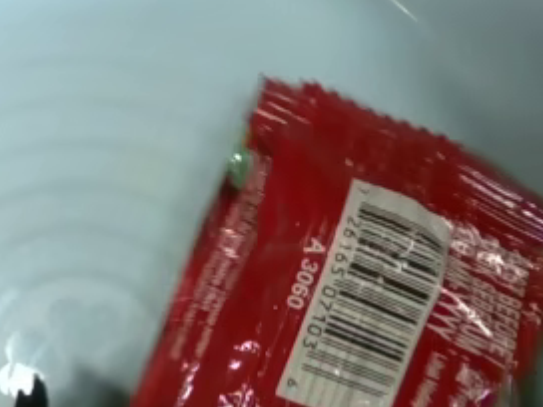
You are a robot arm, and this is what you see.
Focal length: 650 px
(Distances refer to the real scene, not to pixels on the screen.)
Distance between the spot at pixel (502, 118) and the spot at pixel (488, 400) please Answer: around 1.9 inches
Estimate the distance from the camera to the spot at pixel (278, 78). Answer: around 4.3 inches
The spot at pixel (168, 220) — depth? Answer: around 4.4 inches
